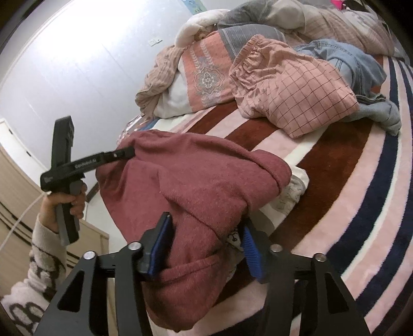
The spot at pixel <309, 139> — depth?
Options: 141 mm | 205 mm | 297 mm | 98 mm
205 mm
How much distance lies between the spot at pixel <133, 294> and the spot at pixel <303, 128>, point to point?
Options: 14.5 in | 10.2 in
10.2 in
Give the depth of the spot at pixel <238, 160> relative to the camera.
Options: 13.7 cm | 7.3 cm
13.7 cm
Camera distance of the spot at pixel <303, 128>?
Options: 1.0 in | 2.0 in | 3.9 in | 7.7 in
7.7 in
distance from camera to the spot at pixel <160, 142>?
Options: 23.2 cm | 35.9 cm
23.2 cm
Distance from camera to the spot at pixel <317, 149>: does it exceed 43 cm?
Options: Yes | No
No
